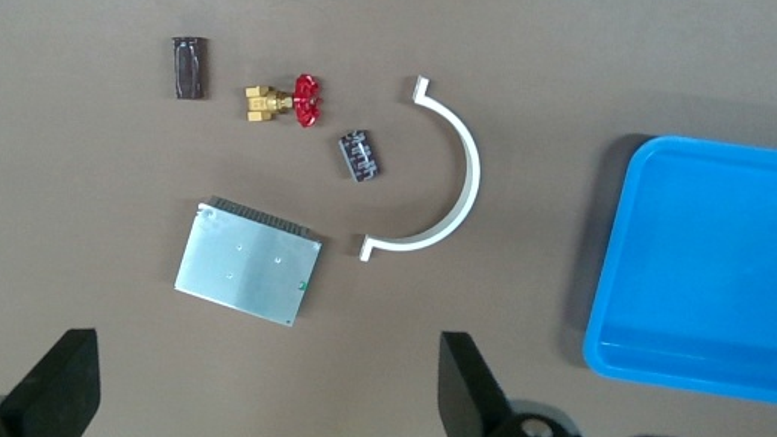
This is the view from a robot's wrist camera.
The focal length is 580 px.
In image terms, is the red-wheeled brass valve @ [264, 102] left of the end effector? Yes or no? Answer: yes
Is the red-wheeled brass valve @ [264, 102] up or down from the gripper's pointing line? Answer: Move up.
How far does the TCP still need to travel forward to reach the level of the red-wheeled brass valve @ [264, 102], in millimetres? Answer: Around 420 millimetres to go.
